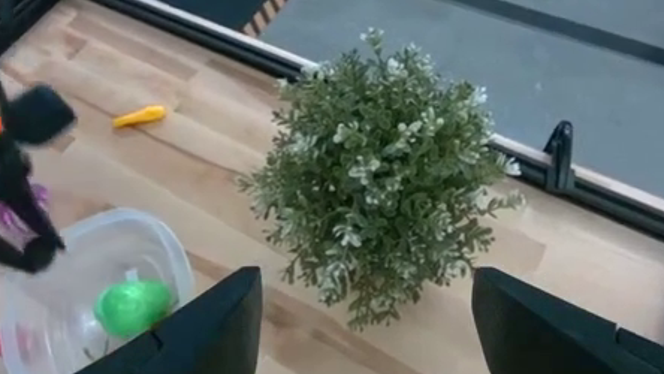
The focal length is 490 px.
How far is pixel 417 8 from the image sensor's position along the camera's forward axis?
1872 millimetres

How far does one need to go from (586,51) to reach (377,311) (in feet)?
5.54

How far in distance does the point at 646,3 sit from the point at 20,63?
197.2cm

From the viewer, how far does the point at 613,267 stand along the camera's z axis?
44.4 cm

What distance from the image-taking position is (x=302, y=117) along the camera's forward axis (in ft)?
1.12

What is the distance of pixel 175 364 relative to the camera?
63mm

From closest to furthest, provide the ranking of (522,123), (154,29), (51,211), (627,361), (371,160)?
(627,361) < (371,160) < (51,211) < (154,29) < (522,123)

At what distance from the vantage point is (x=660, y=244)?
0.45 m

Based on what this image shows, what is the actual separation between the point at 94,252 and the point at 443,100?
373 mm

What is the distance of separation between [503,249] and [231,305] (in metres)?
0.42

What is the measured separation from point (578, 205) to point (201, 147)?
40.3cm

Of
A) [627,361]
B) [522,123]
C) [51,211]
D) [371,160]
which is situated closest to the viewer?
[627,361]

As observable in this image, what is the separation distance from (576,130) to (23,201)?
1.57 meters

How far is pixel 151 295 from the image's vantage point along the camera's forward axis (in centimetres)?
44.2

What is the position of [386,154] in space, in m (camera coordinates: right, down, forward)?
(0.034, -0.020, 0.306)

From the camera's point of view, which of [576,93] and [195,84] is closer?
[195,84]

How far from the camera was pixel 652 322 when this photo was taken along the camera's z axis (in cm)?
41.7

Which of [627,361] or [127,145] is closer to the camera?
[627,361]

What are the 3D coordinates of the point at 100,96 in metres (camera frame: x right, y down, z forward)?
(-0.288, -0.113, 0.612)

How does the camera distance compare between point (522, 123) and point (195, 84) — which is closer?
point (195, 84)

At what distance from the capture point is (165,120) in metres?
0.58

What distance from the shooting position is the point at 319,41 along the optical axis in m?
1.84

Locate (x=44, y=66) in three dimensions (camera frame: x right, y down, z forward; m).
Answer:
(-0.381, -0.159, 0.648)
